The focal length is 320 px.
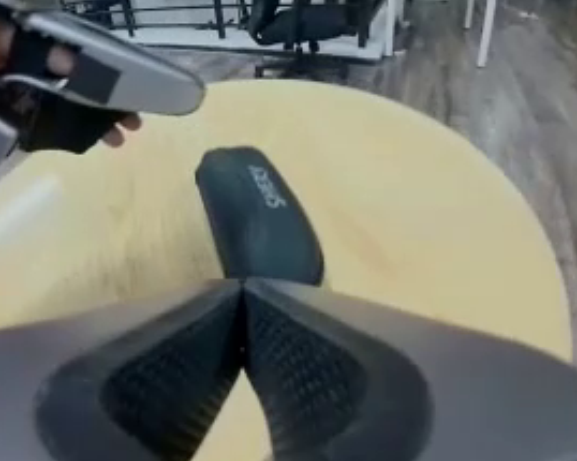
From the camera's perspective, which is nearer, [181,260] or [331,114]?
[181,260]

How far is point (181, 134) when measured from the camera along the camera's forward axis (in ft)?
1.258

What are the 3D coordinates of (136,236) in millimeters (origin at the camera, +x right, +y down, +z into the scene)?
(-135, 11, 279)

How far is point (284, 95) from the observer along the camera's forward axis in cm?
43.0

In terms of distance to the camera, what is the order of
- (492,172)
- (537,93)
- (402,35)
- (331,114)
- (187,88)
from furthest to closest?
1. (402,35)
2. (537,93)
3. (331,114)
4. (492,172)
5. (187,88)

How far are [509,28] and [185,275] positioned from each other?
3.888 meters

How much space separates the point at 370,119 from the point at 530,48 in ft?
10.233

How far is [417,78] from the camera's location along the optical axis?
1965 mm

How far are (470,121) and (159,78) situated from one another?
1.869 metres

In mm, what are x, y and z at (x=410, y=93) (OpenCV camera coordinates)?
(777, -793, 1833)

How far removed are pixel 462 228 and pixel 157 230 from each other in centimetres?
26.4

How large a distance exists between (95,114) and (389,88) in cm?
203.6

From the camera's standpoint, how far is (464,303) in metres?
0.233

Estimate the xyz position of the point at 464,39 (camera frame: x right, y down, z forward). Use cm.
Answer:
(166.0, -157.4, 243.4)

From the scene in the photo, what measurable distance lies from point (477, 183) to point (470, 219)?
49mm

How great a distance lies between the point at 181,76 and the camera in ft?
0.490

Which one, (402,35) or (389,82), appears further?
(402,35)

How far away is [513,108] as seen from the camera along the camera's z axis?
1666mm

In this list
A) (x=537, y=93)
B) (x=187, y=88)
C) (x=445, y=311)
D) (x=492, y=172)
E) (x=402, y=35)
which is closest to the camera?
(x=187, y=88)

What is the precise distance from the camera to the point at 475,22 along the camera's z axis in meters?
2.774

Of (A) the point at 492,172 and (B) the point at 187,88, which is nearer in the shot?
(B) the point at 187,88

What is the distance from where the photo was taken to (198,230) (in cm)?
28.6

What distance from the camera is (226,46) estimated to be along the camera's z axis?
240.1 cm
